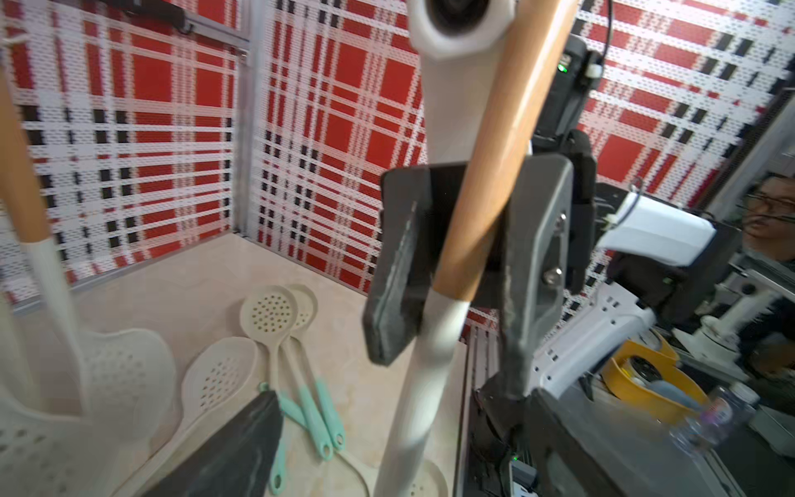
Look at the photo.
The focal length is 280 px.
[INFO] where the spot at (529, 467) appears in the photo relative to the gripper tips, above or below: below
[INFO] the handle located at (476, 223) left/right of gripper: right
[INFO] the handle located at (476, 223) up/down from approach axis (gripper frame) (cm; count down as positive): -5.1
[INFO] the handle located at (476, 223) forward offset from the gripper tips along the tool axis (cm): 2.6
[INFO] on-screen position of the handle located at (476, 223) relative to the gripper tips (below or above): above
